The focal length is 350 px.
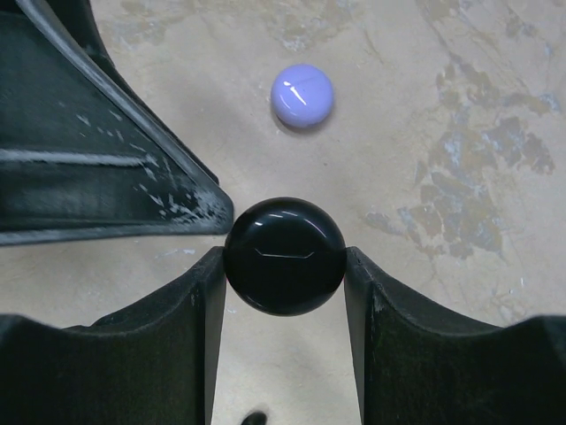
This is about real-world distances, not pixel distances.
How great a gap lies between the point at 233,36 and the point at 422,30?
0.540ft

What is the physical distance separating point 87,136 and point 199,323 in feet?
0.213

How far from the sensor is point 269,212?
0.428 ft

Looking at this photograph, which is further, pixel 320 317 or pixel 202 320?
pixel 320 317

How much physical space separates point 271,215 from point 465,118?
0.794ft

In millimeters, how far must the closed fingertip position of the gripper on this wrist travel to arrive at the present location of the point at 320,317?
135

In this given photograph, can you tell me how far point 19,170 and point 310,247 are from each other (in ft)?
0.310

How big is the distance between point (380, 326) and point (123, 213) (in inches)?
3.33

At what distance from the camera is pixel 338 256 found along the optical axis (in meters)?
0.133

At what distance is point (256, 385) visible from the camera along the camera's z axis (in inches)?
10.18

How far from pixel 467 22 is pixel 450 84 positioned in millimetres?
62

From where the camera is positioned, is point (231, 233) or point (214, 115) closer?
point (231, 233)

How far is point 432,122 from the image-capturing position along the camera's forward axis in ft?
0.956

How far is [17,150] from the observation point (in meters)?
0.098

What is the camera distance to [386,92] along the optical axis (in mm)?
292

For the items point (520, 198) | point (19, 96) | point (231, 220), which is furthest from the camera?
point (520, 198)

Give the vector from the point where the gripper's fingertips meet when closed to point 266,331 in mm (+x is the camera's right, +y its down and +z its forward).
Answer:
(-16, 71, 114)

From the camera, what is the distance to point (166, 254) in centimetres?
26.6

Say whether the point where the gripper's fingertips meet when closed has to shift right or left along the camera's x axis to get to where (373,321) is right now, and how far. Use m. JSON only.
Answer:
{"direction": "right", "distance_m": 0.024}

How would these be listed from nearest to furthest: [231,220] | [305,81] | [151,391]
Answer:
[151,391] → [231,220] → [305,81]

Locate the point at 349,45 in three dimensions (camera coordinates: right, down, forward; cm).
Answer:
(5.2, -14.6, 29.5)

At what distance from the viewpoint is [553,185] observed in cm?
29.2

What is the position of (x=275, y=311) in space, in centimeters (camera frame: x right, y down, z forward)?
(-0.5, 3.7, 13.8)

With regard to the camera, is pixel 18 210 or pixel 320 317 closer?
pixel 18 210

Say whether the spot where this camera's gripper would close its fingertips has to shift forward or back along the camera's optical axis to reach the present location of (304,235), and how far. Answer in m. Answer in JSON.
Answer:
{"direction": "back", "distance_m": 0.020}

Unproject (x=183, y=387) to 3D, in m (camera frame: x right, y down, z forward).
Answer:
(-0.026, 0.042, 0.085)

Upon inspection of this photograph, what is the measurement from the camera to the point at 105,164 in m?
0.107
